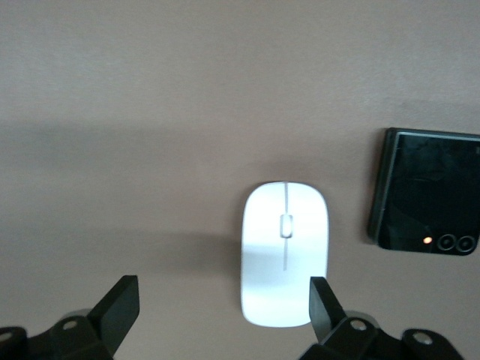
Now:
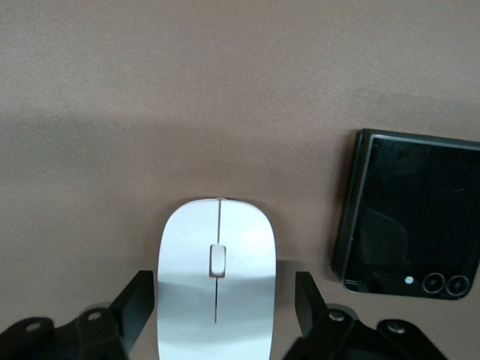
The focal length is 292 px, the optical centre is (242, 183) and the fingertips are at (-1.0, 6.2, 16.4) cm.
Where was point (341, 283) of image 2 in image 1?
[375, 244]
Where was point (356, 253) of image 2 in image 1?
[387, 221]
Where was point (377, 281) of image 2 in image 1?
[403, 242]
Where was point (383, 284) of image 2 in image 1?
[407, 244]
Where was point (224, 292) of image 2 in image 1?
[291, 249]
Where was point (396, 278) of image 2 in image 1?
[417, 239]
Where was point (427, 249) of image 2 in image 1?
[441, 216]
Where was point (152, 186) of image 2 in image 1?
[233, 174]
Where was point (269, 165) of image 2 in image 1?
[320, 156]
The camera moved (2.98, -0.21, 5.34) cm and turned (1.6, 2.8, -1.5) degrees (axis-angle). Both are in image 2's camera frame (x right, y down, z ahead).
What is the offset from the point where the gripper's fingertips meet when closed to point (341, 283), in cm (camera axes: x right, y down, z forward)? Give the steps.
Match in image 1: (375, 244)
Lens distortion: small
With the camera's turn undone = (375, 244) rotated by (-1.6, -2.8, 1.5) degrees = (357, 254)
Disparity in y = 254 − 283 = -29 px
Pixels from centre = 254 − 183 = 71 px
Depth = (focal length × move down − pixels from centre × move ahead) / disparity = (292 × (-0.21) − 71 × 5.34) / (-29) = (-61.32 − 379.14) / (-29) = -440.46 / (-29) = 15.2 cm
Right of the camera = (x − centre x) × depth / focal length = (341 − 242) × 15.2 / 292 = 5.2 cm
Down from the camera = (y − centre y) × depth / focal length = (283 − 183) × 15.2 / 292 = 5.2 cm
From the fingertips = (right, down, depth) − fingertips = (5.2, 5.2, 15.2) − (-1.0, 6.2, 16.4) = (6.2, -1.0, -1.2) cm
Would closing now pinch that exact spot? no
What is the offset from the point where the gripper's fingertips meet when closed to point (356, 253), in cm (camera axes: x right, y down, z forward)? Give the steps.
Match in image 1: (387, 221)
Lens distortion: small
With the camera's turn undone = (387, 221) rotated by (-1.6, -2.8, 1.5) degrees = (369, 232)
Disparity in y = 232 − 253 = -21 px
Pixels from centre = 232 − 183 = 49 px
Depth = (focal length × move down − pixels from centre × move ahead) / disparity = (292 × (-0.21) − 49 × 5.34) / (-21) = (-61.32 − 261.66) / (-21) = -322.98 / (-21) = 15.4 cm
Right of the camera = (x − centre x) × depth / focal length = (356 − 242) × 15.4 / 292 = 6.0 cm
Down from the camera = (y − centre y) × depth / focal length = (253 − 183) × 15.4 / 292 = 3.7 cm
From the fingertips = (right, down, depth) − fingertips = (6.0, 3.7, 15.4) − (-1.0, 6.2, 16.4) = (7.0, -2.5, -1.0) cm
Would closing now pinch that exact spot? no
